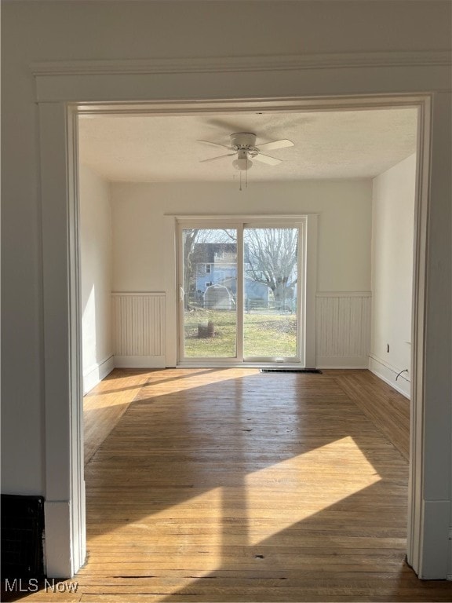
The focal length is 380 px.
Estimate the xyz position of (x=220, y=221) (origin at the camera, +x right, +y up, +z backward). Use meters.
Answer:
(-0.08, 1.12, -5.34)

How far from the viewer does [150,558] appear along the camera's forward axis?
1.79 meters

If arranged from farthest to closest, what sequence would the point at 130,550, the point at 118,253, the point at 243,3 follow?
the point at 118,253
the point at 130,550
the point at 243,3

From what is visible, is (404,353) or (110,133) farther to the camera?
(404,353)

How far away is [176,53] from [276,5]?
0.45 m

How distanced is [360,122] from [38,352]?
2900mm

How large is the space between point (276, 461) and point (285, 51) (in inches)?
96.2

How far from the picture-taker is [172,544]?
188cm

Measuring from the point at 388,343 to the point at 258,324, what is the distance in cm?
172

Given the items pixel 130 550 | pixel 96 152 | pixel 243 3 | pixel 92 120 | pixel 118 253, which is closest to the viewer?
pixel 243 3

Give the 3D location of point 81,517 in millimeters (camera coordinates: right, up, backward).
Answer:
(-661, -984, -1756)

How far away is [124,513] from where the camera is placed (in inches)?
83.5

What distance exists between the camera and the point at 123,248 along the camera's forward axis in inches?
209

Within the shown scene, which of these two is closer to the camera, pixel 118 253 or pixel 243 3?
pixel 243 3

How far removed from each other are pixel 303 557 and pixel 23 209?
79.1 inches

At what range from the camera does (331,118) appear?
9.84ft

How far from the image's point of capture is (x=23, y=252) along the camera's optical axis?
165 cm

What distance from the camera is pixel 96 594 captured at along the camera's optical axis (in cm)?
159

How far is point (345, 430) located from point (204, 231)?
3254 mm

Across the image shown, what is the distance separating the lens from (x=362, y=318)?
210 inches

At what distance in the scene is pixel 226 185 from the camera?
17.2 feet

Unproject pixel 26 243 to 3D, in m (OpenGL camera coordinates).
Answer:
(-0.85, 0.25, -1.65)

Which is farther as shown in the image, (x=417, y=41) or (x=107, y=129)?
(x=107, y=129)
